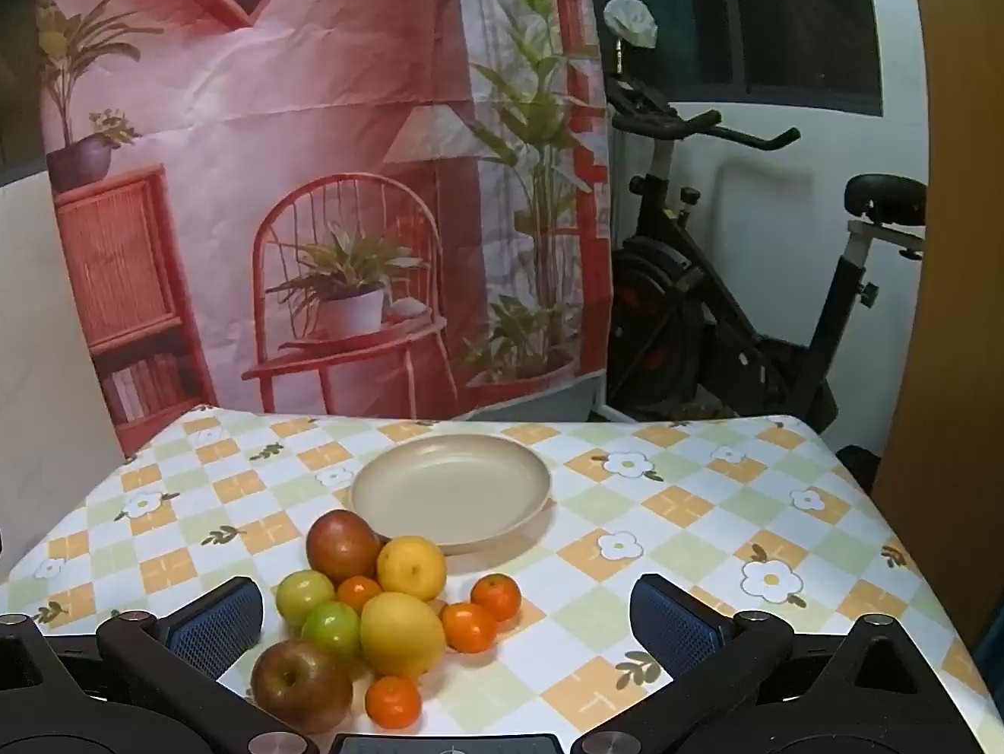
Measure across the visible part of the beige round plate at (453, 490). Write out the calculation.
True span ≈ 19.5 cm
Edges: (350, 493), (549, 493)
Apparent span = 549 - 350 = 199 px
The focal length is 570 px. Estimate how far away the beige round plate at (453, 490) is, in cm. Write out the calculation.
Depth = focal length * true span / apparent span = 570 * 19.5 / 199 = 55.9 cm
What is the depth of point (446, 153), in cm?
108.4
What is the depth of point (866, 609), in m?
0.355
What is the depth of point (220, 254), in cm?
94.6
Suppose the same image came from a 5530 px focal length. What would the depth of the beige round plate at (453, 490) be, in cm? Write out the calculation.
Depth = focal length * true span / apparent span = 5530 * 19.5 / 199 = 541.9 cm
